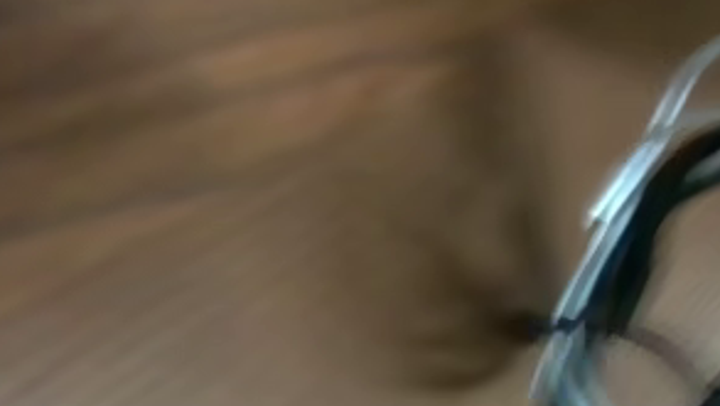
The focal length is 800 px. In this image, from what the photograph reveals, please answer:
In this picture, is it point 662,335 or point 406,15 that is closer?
point 406,15

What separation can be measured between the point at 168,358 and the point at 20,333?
32 mm

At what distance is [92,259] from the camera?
20.4cm

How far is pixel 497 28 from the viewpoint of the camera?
0.922 feet

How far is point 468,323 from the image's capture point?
250mm

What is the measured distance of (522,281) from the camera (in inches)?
10.40

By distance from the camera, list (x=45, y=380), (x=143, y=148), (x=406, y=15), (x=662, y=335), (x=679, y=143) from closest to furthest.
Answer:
(x=45, y=380)
(x=143, y=148)
(x=406, y=15)
(x=662, y=335)
(x=679, y=143)

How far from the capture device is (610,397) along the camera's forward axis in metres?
0.27

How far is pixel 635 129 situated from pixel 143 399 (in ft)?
0.67

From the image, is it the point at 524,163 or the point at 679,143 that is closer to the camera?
the point at 524,163

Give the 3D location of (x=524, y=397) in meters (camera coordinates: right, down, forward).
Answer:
(0.054, 0.064, 0.256)

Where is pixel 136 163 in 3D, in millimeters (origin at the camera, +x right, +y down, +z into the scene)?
(-53, -9, 214)

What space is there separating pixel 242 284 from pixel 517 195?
101 millimetres

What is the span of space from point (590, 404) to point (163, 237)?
15.2 centimetres

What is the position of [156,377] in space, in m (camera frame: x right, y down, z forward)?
(-0.048, 0.043, 0.204)

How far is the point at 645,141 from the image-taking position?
0.31 m

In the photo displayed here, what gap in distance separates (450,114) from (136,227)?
10.4cm

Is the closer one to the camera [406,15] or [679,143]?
[406,15]

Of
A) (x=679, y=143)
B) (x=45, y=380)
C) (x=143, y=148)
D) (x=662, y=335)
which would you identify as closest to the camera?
(x=45, y=380)

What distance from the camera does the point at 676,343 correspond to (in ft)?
0.97

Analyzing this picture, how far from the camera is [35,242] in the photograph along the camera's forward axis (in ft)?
0.65

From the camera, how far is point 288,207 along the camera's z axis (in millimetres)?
230

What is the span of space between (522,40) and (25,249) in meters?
0.17
